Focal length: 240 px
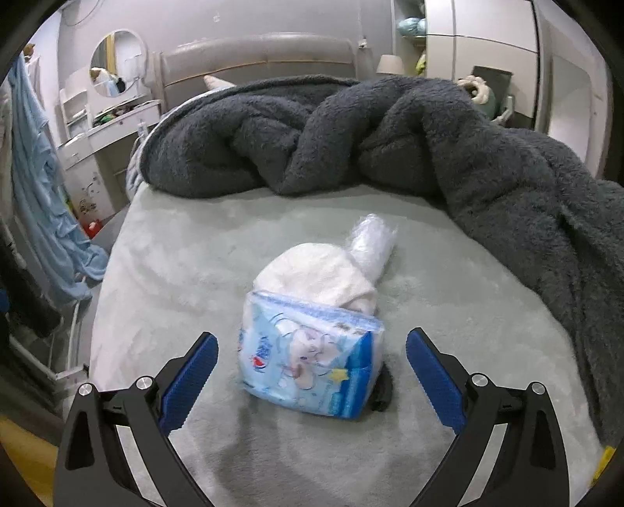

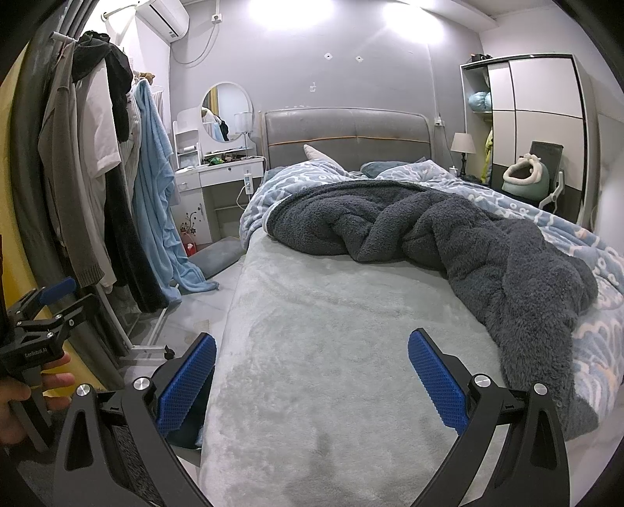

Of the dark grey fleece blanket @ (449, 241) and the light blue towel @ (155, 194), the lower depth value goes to the dark grey fleece blanket.
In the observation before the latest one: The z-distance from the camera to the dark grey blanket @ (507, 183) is 17.3 centimetres.
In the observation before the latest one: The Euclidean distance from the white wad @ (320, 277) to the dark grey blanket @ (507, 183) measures 21.8 centimetres.
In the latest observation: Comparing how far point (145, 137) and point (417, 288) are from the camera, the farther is point (145, 137).
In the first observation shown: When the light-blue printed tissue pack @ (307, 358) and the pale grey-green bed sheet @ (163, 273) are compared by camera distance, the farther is the pale grey-green bed sheet.
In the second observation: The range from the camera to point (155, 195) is 94.9 centimetres.
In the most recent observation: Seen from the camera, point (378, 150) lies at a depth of 177.1 centimetres.
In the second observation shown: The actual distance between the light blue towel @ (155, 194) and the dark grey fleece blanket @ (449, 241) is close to 119.1 centimetres.
